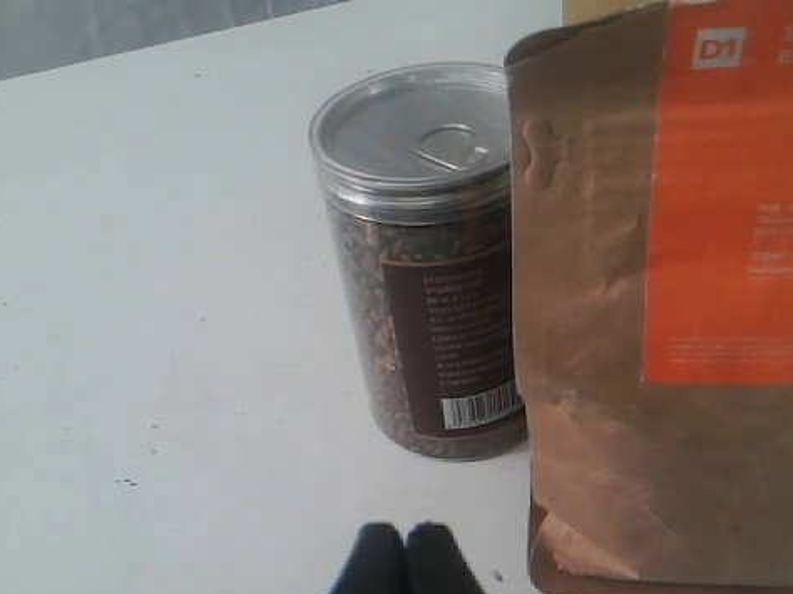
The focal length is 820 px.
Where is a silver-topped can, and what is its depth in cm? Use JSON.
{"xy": [420, 251], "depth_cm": 23.8}
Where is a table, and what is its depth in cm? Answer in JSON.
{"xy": [61, 419], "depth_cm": 35.7}
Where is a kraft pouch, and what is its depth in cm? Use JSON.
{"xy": [728, 333], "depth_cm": 19.3}
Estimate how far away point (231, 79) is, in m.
0.606
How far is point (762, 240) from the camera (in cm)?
17.8
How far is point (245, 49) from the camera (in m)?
0.644
